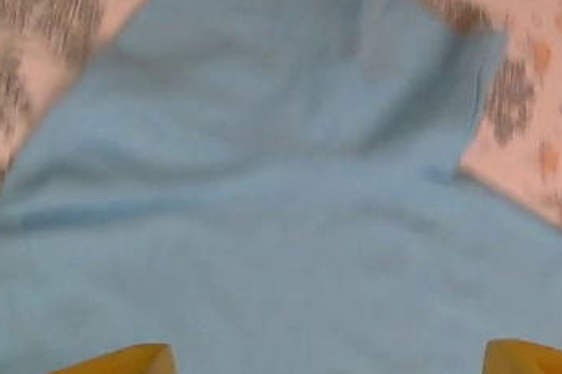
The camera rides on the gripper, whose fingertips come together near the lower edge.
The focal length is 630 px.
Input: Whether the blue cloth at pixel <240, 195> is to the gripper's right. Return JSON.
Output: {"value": false}
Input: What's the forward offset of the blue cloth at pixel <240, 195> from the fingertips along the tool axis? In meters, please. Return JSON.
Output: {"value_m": 0.177}
